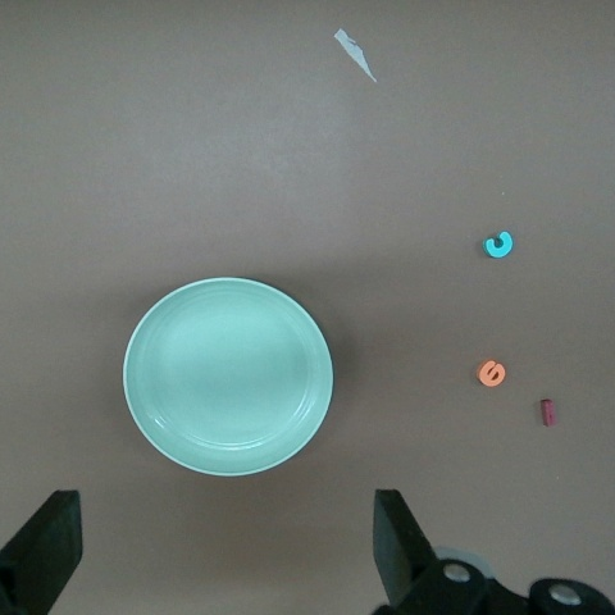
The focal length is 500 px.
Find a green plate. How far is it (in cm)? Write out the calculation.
Location: (228, 370)
Endpoints: (124, 376), (332, 376)
Apparent span = 332 - 124 = 208 px
True span ~ 19.6 cm
Distance from the camera = focal length * true span / apparent span = 500 * 19.6 / 208 = 47.1 cm
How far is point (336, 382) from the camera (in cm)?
49.6
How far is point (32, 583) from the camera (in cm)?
11.8
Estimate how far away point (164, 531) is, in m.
0.529
